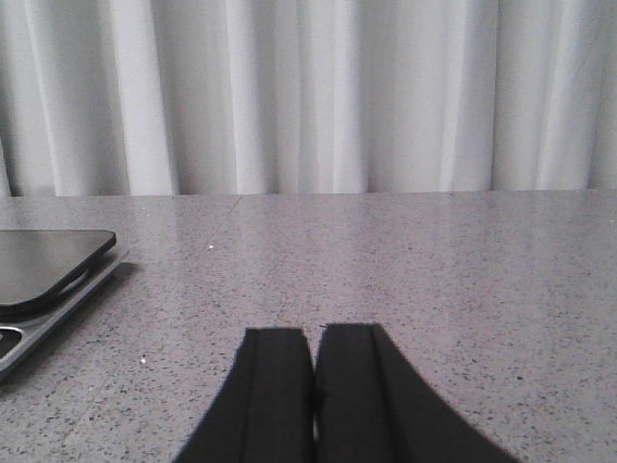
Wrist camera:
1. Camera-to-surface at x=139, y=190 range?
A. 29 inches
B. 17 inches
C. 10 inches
A
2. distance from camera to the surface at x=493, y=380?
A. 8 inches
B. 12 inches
B
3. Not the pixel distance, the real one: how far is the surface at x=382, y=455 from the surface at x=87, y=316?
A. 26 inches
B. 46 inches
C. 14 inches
C
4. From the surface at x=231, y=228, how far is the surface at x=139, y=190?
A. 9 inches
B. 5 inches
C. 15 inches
A
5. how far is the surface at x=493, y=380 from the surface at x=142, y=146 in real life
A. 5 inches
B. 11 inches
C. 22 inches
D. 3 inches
C
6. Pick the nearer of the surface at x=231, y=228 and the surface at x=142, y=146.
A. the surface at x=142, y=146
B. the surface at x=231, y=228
B
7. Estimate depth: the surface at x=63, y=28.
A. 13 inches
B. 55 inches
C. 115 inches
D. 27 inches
D
